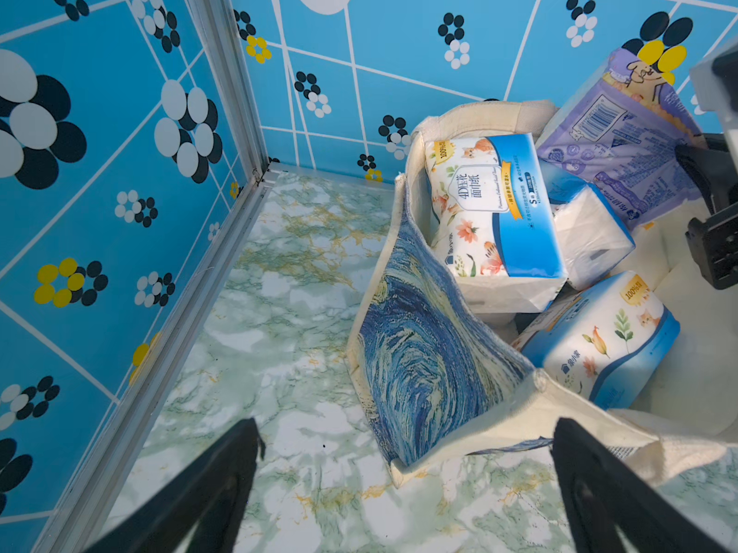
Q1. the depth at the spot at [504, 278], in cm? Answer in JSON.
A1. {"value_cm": 20.3}

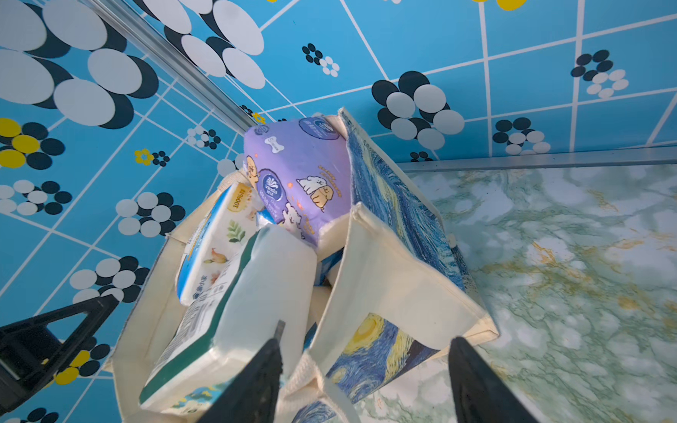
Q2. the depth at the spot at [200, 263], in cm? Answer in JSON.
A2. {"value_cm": 27.8}

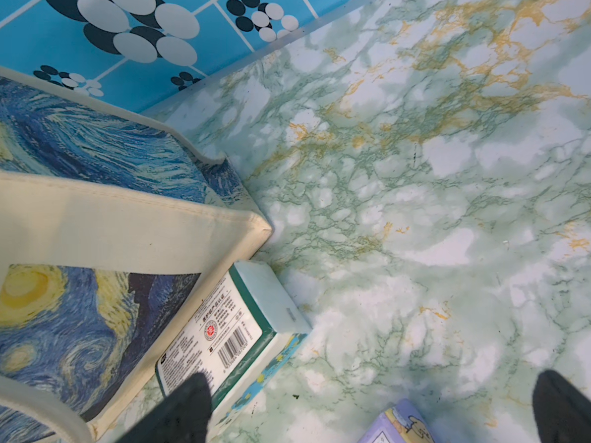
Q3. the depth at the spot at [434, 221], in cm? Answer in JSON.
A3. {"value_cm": 29.1}

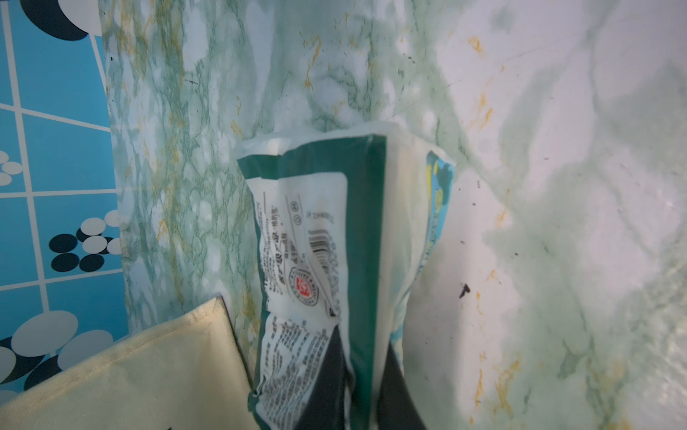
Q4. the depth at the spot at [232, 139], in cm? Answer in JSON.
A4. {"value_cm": 19.3}

